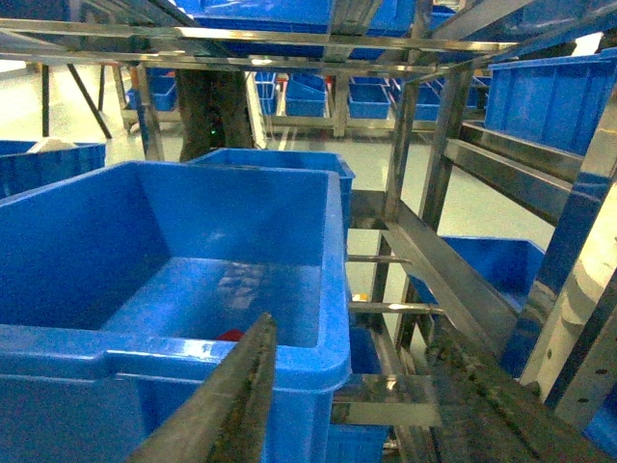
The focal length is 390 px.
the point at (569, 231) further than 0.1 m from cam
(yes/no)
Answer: Yes
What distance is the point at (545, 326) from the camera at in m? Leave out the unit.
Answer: 0.360
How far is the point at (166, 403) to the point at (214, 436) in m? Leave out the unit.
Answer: 0.161
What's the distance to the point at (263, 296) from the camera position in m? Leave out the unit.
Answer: 0.582
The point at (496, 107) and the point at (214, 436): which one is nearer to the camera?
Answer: point at (214, 436)
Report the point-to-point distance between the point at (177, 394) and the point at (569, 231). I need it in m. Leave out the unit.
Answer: 0.328
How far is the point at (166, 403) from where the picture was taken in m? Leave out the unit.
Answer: 0.200
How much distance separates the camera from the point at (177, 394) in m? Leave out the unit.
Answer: 0.196
